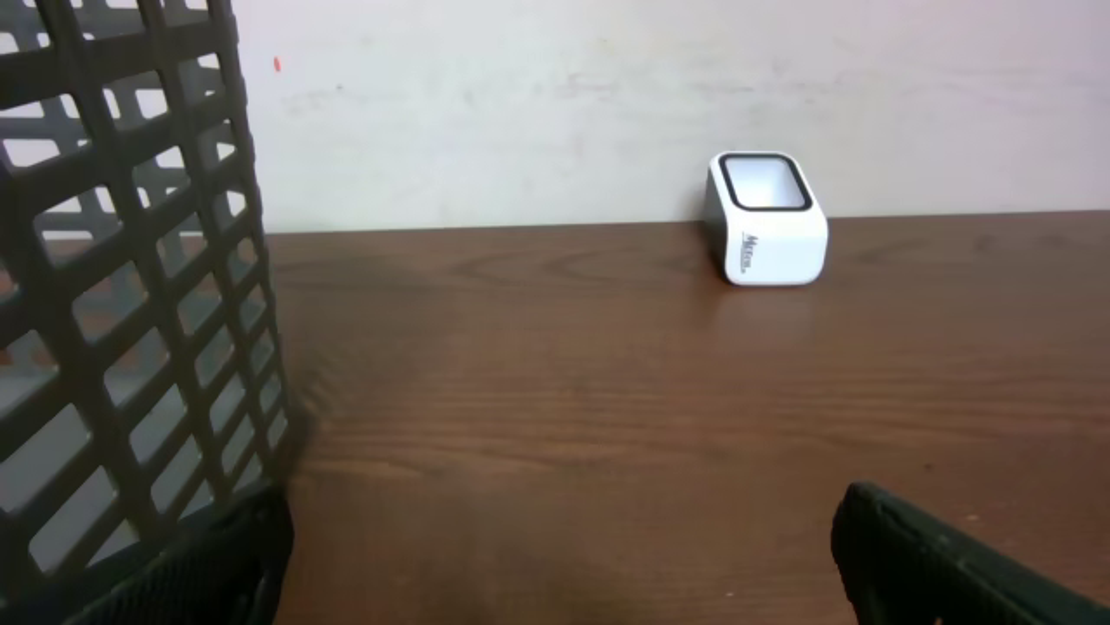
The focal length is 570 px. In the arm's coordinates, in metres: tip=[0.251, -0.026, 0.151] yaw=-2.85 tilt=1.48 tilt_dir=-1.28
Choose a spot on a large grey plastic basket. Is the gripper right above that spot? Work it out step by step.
Large grey plastic basket: at (120, 297)
Where the gripper would land: below the picture
Error right in the picture: about -0.129 m
Error up in the picture: about 0.081 m
Picture right, in the arm's axes = (cos(yaw), sin(yaw)) = (cos(-2.85), sin(-2.85)) = (-0.958, -0.287)
Picture up, in the arm's axes = (-sin(yaw), cos(yaw)) = (0.287, -0.958)
Move = error right * picture right + error up * picture up = -0.129 * (-0.958, -0.287) + 0.081 * (0.287, -0.958) = (0.147, -0.041) m
Goal = tip + move = (0.251, -0.026) + (0.147, -0.041) = (0.398, -0.067) m
Distance to move = sqrt(0.147^2 + (-0.041)^2) = 0.153 m
Lined up (within 0.02 m)? 0.153 >= 0.02, so no
